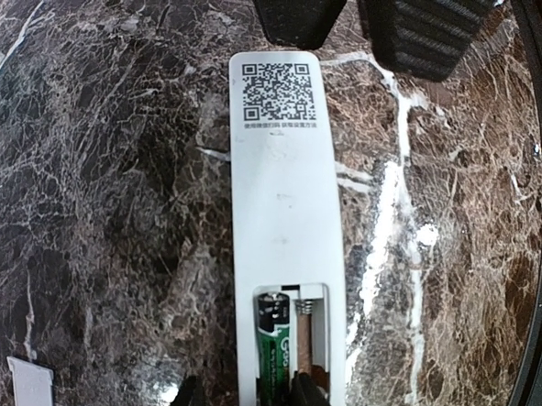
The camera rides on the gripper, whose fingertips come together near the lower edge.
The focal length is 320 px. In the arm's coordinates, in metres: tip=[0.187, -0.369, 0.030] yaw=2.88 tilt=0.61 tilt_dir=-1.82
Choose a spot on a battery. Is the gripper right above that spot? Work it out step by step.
Battery: at (273, 304)
Where the gripper would land: (248, 387)
Offset right in the picture ≈ 0.008 m
Offset up in the picture ≈ 0.028 m
Picture right, in the arm's axes = (cos(yaw), sin(yaw)) = (cos(2.88), sin(2.88)) = (-0.966, 0.259)
Picture up, in the arm's axes = (-sin(yaw), cos(yaw)) = (-0.259, -0.966)
Move = offset right × picture right + offset up × picture up = 0.008 × (-0.966, 0.259) + 0.028 × (-0.259, -0.966) = (-0.015, -0.025) m
Goal = tip + move = (0.187, -0.369) + (-0.015, -0.025) = (0.172, -0.394) m
Distance to move = √((-0.015)² + (-0.025)²) = 0.029 m
Lined up (within 0.02 m)? 0.029 ≥ 0.02, so no
